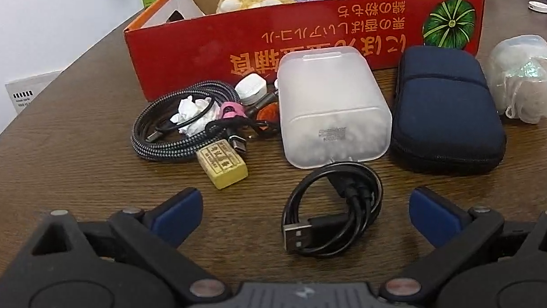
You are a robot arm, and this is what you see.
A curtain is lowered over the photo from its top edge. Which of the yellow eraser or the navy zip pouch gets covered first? the navy zip pouch
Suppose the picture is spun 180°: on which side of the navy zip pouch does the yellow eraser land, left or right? right
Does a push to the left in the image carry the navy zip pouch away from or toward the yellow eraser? toward
